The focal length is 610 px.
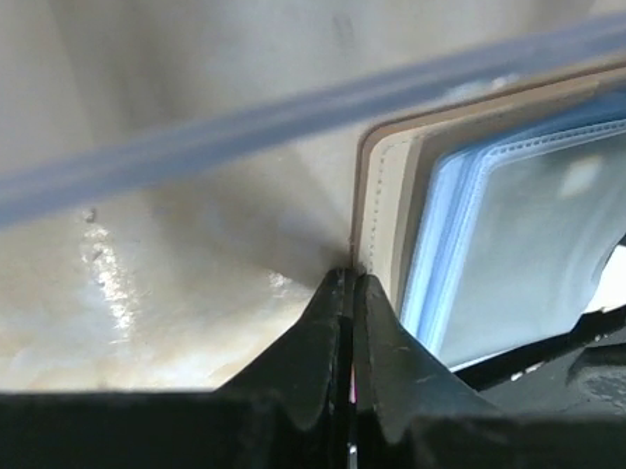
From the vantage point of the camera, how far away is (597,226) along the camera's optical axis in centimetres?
15.9

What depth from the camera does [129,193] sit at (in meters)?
0.107

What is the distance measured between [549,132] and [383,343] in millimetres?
68

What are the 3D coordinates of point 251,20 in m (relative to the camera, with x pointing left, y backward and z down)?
(0.009, -0.093, -0.033)

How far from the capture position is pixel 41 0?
7.9cm

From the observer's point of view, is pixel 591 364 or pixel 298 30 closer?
pixel 298 30

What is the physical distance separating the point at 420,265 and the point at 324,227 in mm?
30

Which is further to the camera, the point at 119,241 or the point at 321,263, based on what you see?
the point at 321,263

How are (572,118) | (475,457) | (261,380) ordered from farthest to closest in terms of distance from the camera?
(572,118)
(261,380)
(475,457)

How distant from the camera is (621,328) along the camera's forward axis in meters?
0.270

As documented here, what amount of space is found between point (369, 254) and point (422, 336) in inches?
1.56

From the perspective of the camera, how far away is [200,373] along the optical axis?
0.156m

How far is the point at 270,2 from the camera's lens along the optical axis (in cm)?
9.2

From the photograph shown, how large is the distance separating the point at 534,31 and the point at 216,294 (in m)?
0.087

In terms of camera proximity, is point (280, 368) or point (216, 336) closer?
point (280, 368)

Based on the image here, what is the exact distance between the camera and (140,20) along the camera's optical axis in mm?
86

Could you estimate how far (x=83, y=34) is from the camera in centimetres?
8.4

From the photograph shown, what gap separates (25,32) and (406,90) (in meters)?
0.065

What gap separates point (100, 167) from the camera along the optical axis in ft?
0.329

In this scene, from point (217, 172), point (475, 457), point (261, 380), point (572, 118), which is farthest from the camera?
point (572, 118)

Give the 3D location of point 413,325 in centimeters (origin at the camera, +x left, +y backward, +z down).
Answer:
(-2.8, -16.7, 2.5)

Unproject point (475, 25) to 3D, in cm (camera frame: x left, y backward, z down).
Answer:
(-3.0, -11.0, -3.9)

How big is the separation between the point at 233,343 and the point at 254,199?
0.156ft
